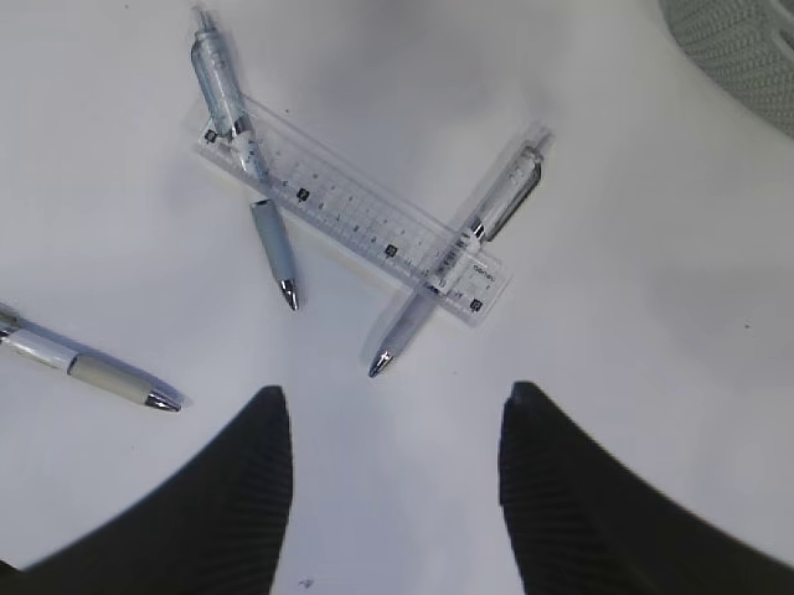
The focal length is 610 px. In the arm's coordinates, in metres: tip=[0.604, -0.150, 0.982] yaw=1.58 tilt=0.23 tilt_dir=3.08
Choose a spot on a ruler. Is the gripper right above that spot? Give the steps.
Ruler: pixel (355, 212)
Spot straight below the gripper: (380, 254)
Gap right in the picture ≈ -0.013 m
Gap up in the picture ≈ 0.021 m
Picture right, in the arm's axes = (cos(yaw), sin(yaw)) = (cos(1.58), sin(1.58)) = (-0.009, 1.000)
Picture up, in the arm's axes = (-sin(yaw), cos(yaw)) = (-1.000, -0.009)
Move = gap right × picture right + gap up × picture up = -0.013 × (-0.009, 1.000) + 0.021 × (-1.000, -0.009) = (-0.021, -0.013) m
Goal = tip + move = (0.604, -0.150) + (-0.021, -0.013) = (0.583, -0.163) m
Distance to move = √((-0.021)² + (-0.013)²) = 0.025 m
Lined up (within 0.02 m)? 0.025 ≥ 0.02, so no
